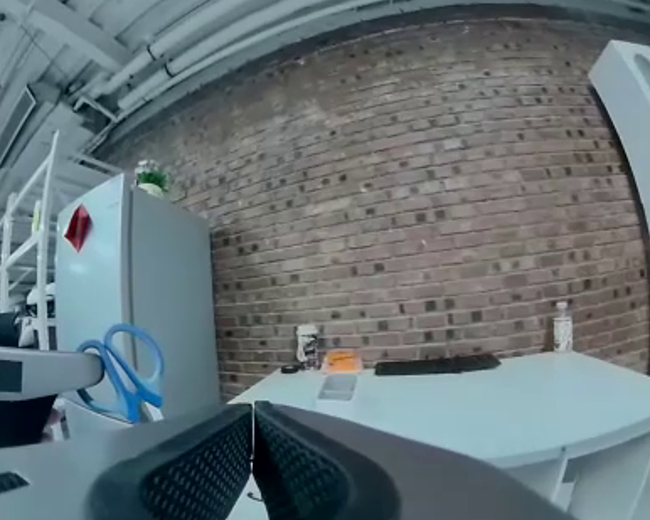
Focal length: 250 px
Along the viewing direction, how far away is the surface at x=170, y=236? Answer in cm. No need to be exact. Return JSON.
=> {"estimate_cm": 88}
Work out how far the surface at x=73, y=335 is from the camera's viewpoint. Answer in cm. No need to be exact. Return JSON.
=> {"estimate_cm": 61}
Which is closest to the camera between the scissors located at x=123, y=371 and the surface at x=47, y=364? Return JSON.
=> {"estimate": "surface at x=47, y=364"}
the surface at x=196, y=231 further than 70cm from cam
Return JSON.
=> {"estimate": true}
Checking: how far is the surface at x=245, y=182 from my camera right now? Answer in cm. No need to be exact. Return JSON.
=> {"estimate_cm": 123}
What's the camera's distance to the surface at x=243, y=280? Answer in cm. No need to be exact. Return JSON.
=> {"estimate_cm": 117}
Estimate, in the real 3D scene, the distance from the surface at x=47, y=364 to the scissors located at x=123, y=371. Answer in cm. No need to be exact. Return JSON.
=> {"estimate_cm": 7}
